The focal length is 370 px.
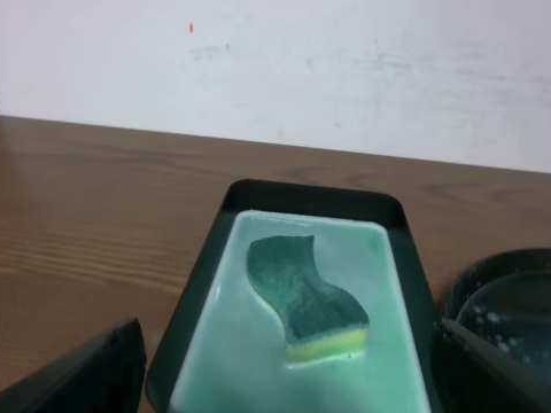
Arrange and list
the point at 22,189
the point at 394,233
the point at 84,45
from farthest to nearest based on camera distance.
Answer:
the point at 84,45, the point at 22,189, the point at 394,233

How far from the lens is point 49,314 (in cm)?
29.8

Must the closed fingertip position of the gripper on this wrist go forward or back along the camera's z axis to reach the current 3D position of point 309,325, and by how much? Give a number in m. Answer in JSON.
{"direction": "forward", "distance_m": 0.167}

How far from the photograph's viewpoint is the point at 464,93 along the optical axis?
53.2cm

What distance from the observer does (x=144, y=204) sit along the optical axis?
1.449 ft

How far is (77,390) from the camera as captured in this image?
0.068m

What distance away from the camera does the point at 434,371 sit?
0.094 m

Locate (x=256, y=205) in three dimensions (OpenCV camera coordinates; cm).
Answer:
(-2.1, -0.1, 42.7)

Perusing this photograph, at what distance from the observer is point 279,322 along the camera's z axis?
0.982 feet

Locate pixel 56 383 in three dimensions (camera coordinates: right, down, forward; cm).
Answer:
(-3.7, 3.0, 6.3)

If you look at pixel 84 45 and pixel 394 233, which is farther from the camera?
pixel 84 45

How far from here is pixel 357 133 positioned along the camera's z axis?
0.581 metres

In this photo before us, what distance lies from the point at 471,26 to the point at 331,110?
21.5 cm

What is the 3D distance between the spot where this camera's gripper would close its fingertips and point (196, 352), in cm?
19.9

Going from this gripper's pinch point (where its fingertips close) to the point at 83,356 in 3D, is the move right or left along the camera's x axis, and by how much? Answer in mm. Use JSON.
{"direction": "left", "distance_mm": 39}

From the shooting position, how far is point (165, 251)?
0.370 metres

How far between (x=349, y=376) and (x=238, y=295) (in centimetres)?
11.3

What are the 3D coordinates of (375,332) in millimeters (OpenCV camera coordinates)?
(81, 101, 296)

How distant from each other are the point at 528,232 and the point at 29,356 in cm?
51.5

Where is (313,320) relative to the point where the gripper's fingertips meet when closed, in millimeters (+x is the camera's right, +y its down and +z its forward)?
(25, 47, 169)

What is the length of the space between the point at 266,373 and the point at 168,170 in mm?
335

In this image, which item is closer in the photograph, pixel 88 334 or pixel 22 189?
pixel 88 334

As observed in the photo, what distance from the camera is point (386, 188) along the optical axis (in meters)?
0.509

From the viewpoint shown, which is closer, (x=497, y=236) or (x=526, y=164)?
(x=497, y=236)

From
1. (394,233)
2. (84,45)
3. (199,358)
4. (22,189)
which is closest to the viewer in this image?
(199,358)

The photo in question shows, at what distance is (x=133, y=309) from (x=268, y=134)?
0.365m

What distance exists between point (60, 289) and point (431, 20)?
529 mm
